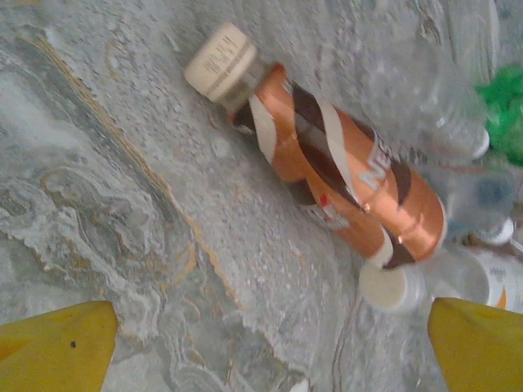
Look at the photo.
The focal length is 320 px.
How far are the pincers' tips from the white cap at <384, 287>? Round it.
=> Roughly 6 in.
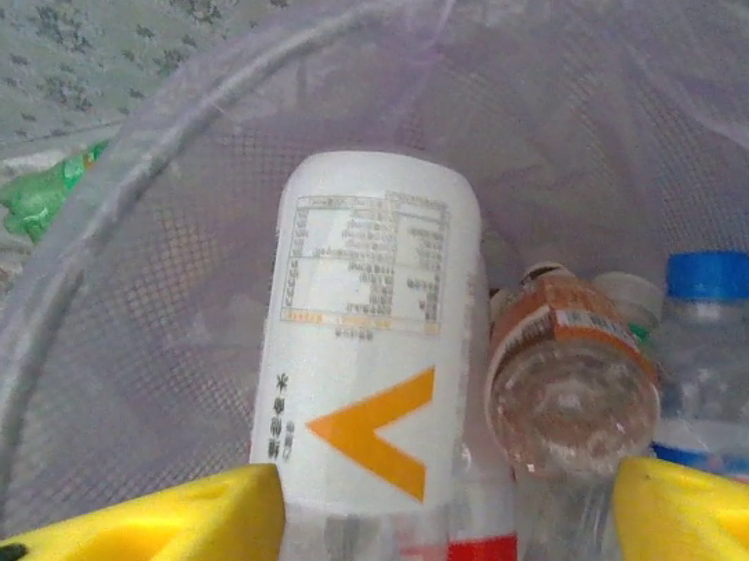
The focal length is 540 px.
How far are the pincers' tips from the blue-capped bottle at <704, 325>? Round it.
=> Roughly 6 in.
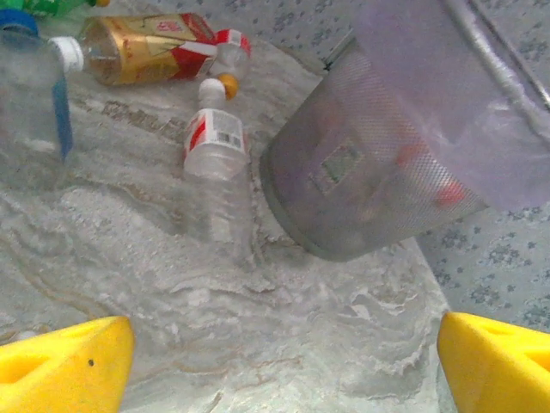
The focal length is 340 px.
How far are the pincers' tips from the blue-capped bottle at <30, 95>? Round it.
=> Roughly 12 in.
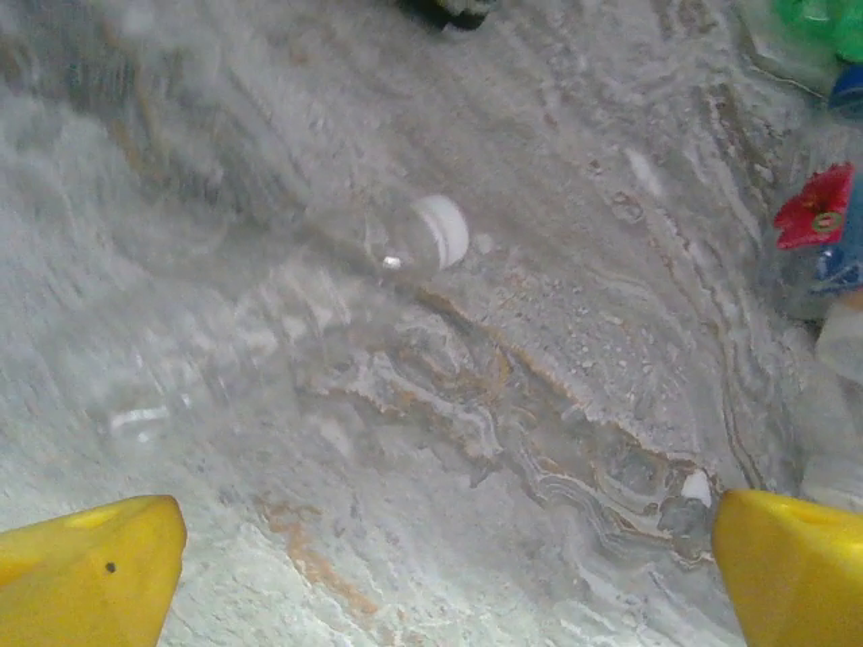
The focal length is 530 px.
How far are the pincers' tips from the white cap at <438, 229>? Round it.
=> Roughly 7 in.
